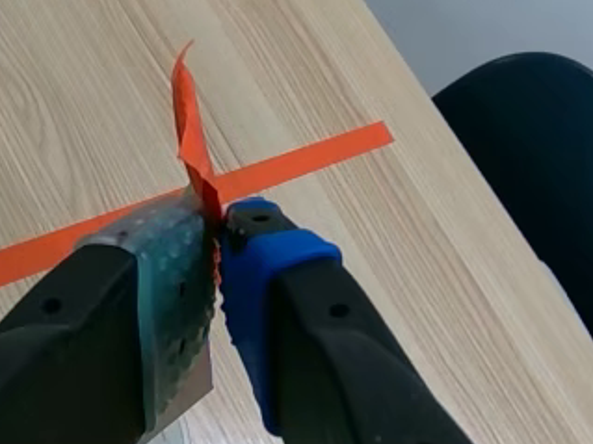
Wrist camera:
Operator: At what distance from the camera does pixel [521, 404] appear? (Unit: centimeters) Leave out the unit.
Robot: 50
Operator: Pixel [43, 168] is how far from pixel [447, 227]? (Unit: centimeters) Leave out the unit.
Robot: 29
Operator: Camera-wise, pixel [447, 227] or pixel [164, 179], which is closer?
Robot: pixel [164, 179]
Operator: I'd like to know which is nearer the camera: pixel [465, 294] or pixel [38, 274].
Robot: pixel [38, 274]
Operator: Distance of pixel [298, 12] from the lens? (Unit: centimeters) Leave out the unit.
Robot: 58
Operator: Depth to pixel [43, 168], please. (Unit: centimeters) Leave out the unit.
Robot: 43
